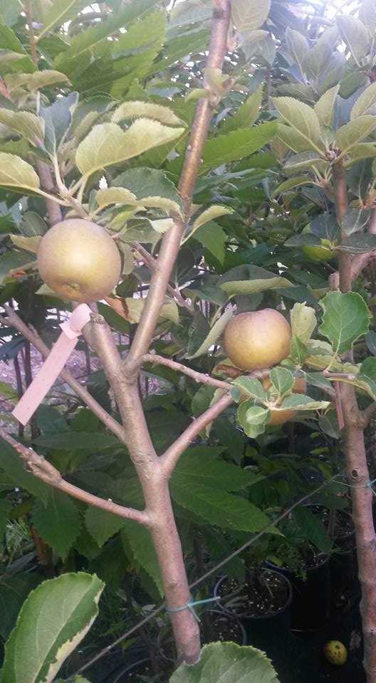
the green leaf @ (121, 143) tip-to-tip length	9 cm.
